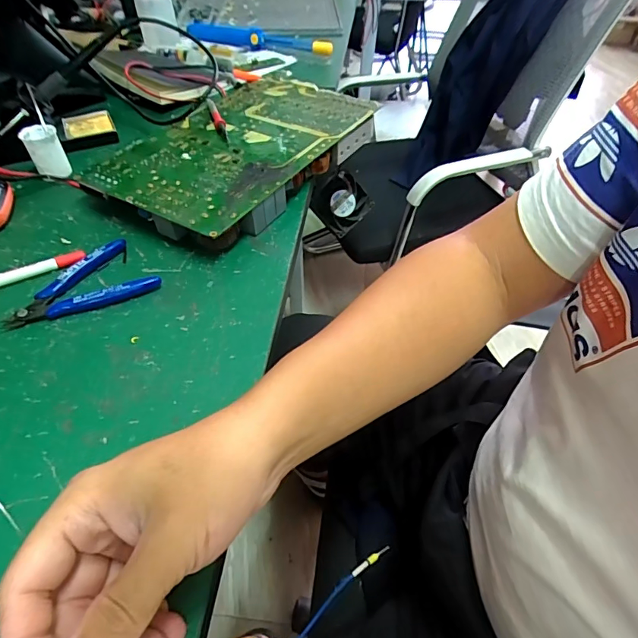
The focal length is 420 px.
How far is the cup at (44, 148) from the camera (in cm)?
47.8
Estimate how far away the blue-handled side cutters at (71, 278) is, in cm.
37.3
